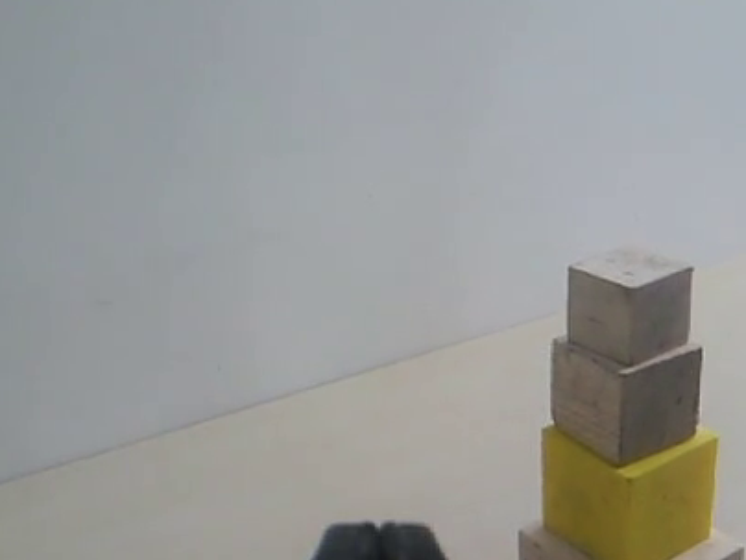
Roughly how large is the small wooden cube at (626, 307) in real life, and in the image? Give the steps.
Actual span ≈ 5.3 cm
Endpoints: (567, 305), (689, 310)
Apparent span = sqrt((689 - 567)^2 + (310 - 305)^2) = 122 px
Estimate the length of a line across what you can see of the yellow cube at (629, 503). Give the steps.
Actual span ≈ 8.3 cm
Endpoints: (542, 502), (712, 504)
Apparent span = sqrt((712 - 542)^2 + (504 - 502)^2) = 170 px
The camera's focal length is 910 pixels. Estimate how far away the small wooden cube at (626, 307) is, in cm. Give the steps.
Depth = focal length * actual span / apparent span = 910 * 5.3 / 122 = 39.5 cm
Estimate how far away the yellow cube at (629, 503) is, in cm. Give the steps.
Depth = focal length * actual span / apparent span = 910 * 8.3 / 170 = 44.4 cm
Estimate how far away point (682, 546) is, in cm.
45.6
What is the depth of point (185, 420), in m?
0.768
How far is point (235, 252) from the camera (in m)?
0.734
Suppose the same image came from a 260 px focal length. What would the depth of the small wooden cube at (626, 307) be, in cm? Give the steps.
Depth = focal length * actual span / apparent span = 260 * 5.3 / 122 = 11.3 cm
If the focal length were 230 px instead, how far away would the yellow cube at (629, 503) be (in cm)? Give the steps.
Depth = focal length * actual span / apparent span = 230 * 8.3 / 170 = 11.2 cm
